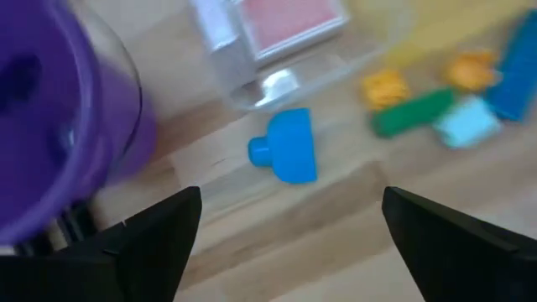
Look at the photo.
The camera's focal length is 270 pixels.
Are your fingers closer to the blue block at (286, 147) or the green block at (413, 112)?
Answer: The blue block.
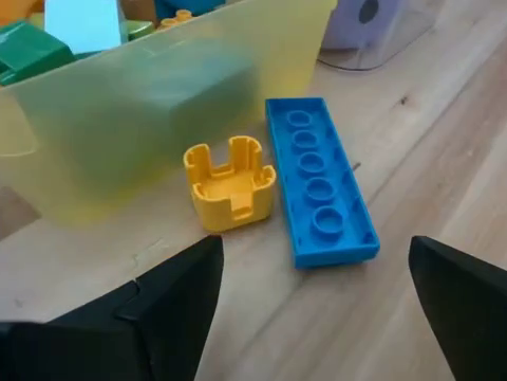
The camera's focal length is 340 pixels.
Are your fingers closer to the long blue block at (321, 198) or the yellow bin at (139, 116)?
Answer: The long blue block.
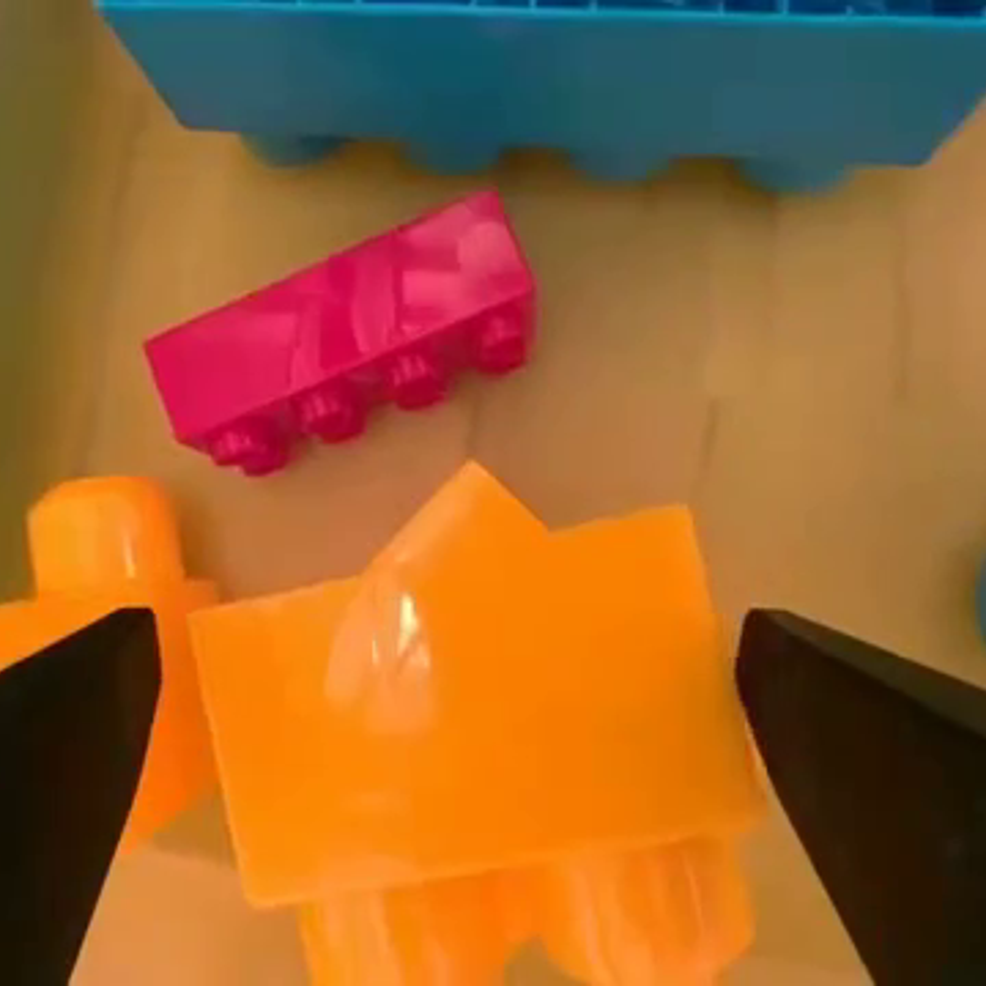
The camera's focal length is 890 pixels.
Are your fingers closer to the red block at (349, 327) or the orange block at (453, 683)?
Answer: The orange block.
